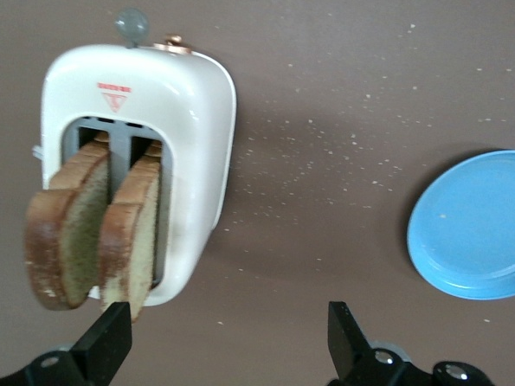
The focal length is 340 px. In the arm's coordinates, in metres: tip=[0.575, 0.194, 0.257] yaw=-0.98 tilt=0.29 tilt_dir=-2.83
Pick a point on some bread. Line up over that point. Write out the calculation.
Bread: at (65, 213)
Going straight down, the gripper lands at: (260, 155)
Gap right in the picture ≈ -0.107 m
Gap up in the picture ≈ 0.029 m, ignoring height (the point only appears below the landing spot because of the viewpoint)
Picture right, in the arm's axes = (cos(yaw), sin(yaw)) = (cos(-0.98), sin(-0.98)) = (0.557, -0.830)
Picture up, in the arm's axes = (-sin(yaw), cos(yaw)) = (0.830, 0.557)
Move = gap right × picture right + gap up × picture up = -0.107 × (0.557, -0.830) + 0.029 × (0.830, 0.557) = (-0.036, 0.105) m
Goal = tip + move = (0.575, 0.194) + (-0.036, 0.105) = (0.539, 0.299) m
Length of the move = √((-0.036)² + 0.105²) = 0.111 m
Lined up before moving (within 0.02 m)? 0.111 ≥ 0.02, so no
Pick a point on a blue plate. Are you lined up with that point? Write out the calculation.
Blue plate: at (467, 225)
Going straight down, the gripper lands at: (260, 155)
Gap right in the picture ≈ 0.259 m
Gap up in the picture ≈ -0.087 m
Picture right, in the arm's axes = (cos(yaw), sin(yaw)) = (cos(-0.98), sin(-0.98)) = (0.557, -0.830)
Picture up, in the arm's axes = (-sin(yaw), cos(yaw)) = (0.830, 0.557)
Move = gap right × picture right + gap up × picture up = 0.259 × (0.557, -0.830) + (-0.087) × (0.830, 0.557) = (0.072, -0.263) m
Goal = tip + move = (0.575, 0.194) + (0.072, -0.263) = (0.647, -0.069) m
Length of the move = √(0.072² + (-0.263)²) = 0.273 m
Lined up (within 0.02 m)? 0.273 ≥ 0.02, so no
